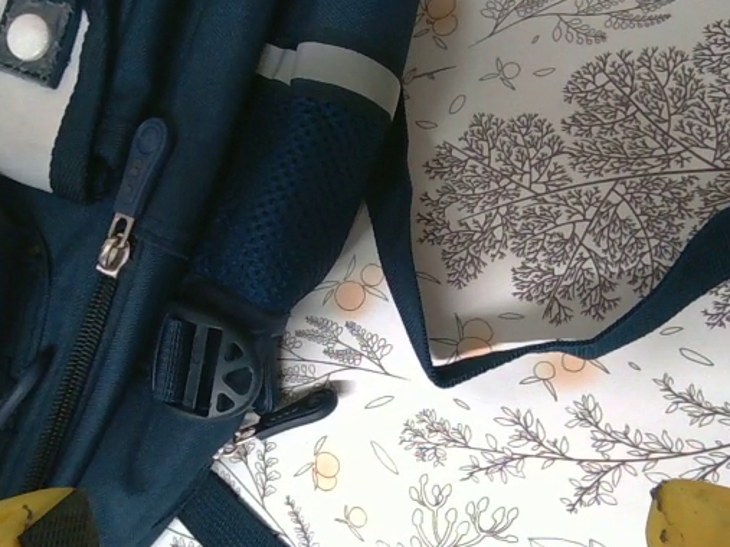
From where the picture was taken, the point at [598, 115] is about 177 mm away.
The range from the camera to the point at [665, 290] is 161 mm.
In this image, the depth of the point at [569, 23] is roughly 184 mm.
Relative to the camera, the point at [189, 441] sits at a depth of 171 mm.
